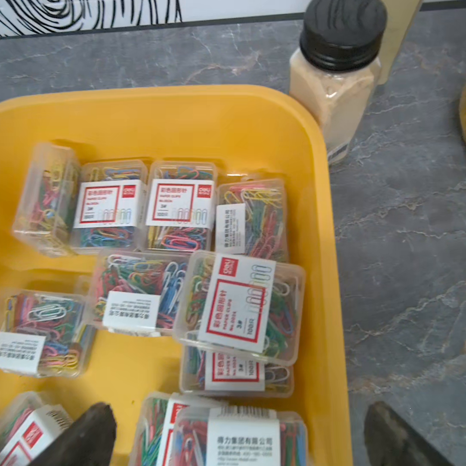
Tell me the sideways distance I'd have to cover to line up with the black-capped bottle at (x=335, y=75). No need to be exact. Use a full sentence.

For the fingers to line up with the black-capped bottle at (x=335, y=75), the hand should shift 5 cm right.

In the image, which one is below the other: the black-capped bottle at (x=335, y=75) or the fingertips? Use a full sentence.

In the image, the fingertips are below the black-capped bottle at (x=335, y=75).

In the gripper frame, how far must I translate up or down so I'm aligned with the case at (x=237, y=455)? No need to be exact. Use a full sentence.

In the wrist camera image, the vertical offset of the case at (x=237, y=455) from the gripper's pointing line is 6 cm down.

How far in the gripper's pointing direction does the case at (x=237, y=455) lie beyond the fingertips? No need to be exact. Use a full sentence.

Projected onto the approach axis, the distance from the fingertips to the case at (x=237, y=455) comes to 2 cm.

